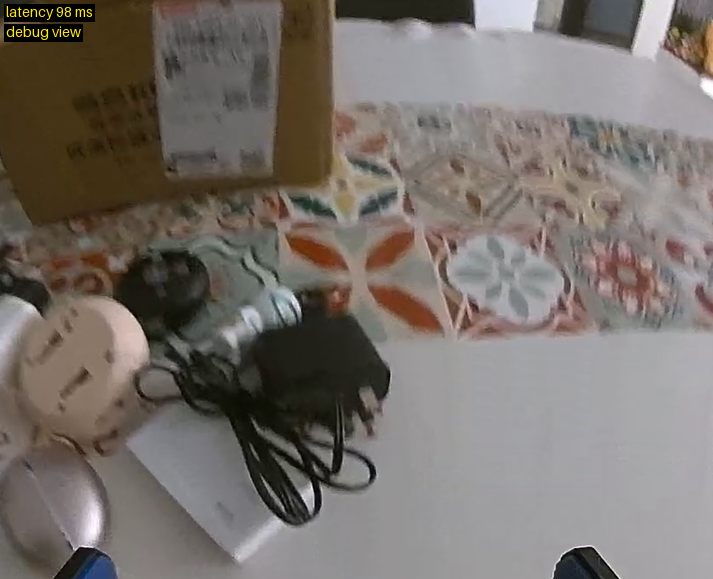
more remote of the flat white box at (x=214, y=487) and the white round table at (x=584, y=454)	the white round table
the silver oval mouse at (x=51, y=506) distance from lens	7 inches
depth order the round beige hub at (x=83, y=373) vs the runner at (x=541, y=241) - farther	the runner
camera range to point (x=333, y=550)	8 inches
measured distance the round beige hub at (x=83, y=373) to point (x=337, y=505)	5 inches
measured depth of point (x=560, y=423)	10 inches
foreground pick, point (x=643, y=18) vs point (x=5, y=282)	point (x=5, y=282)
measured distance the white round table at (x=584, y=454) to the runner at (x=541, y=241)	6 inches
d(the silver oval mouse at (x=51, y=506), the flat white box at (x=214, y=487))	3 inches
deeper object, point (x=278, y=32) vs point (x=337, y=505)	point (x=278, y=32)
